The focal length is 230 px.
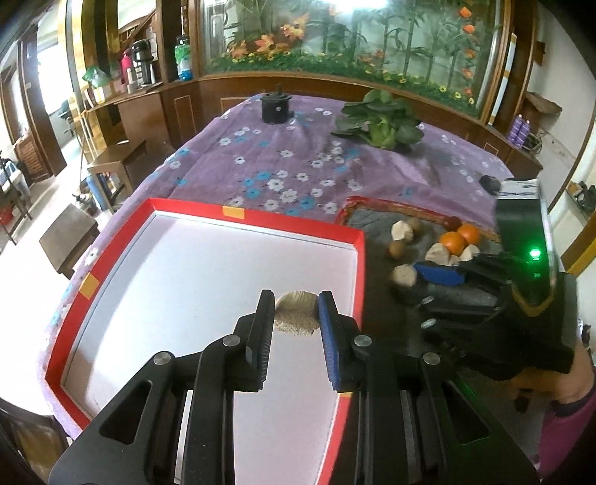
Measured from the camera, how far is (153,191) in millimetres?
280

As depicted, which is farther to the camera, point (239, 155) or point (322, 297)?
point (239, 155)

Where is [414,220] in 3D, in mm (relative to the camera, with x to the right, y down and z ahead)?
(138, -27, 241)

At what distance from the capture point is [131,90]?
94.9cm

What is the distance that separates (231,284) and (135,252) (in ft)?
0.426

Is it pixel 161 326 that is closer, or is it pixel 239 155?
pixel 161 326

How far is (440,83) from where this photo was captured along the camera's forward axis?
91.2 cm

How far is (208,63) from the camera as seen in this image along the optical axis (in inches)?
38.76

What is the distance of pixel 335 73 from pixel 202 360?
1370mm

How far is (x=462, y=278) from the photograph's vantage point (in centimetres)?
16.7

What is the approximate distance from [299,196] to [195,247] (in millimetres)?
144

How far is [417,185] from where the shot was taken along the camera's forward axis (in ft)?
0.972

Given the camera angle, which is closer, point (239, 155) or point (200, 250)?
point (200, 250)

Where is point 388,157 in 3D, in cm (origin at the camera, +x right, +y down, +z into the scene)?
(16.7, -15.5, 36.8)

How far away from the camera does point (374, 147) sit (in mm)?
390

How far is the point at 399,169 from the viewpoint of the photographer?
352mm

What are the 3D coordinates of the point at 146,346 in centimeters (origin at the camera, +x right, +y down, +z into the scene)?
(-12.9, 8.9, 15.3)

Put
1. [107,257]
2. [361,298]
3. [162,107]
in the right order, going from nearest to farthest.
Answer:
[361,298], [107,257], [162,107]

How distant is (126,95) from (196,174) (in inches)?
56.04

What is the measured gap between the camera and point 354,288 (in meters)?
0.200

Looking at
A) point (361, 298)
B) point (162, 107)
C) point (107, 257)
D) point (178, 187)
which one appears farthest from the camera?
point (162, 107)

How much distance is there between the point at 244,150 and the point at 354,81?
1027 millimetres

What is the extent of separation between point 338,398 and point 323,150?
14.23 inches
